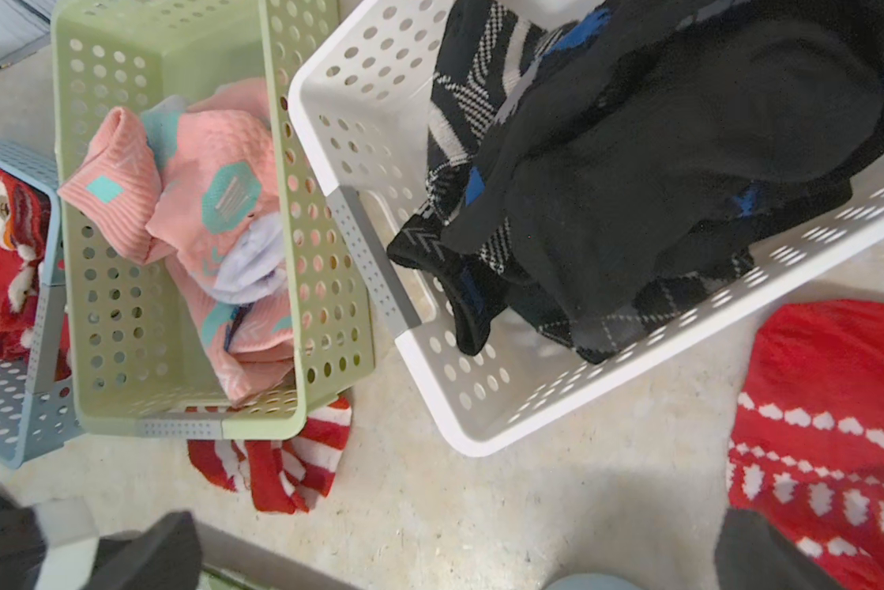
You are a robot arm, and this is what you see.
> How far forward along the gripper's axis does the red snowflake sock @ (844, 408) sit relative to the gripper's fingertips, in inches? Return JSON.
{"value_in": 4.8}
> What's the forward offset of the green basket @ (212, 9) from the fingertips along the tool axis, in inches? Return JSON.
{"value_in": 14.5}
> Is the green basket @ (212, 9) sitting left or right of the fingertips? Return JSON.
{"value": "left"}
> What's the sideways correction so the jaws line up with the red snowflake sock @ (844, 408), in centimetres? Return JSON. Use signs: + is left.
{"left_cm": -17.4}
